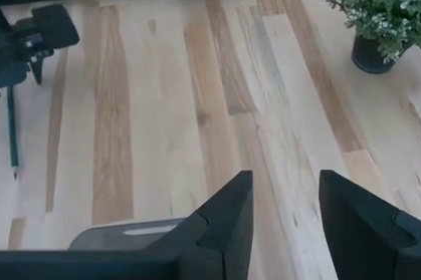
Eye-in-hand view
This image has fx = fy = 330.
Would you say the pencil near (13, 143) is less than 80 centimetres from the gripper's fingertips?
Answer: yes
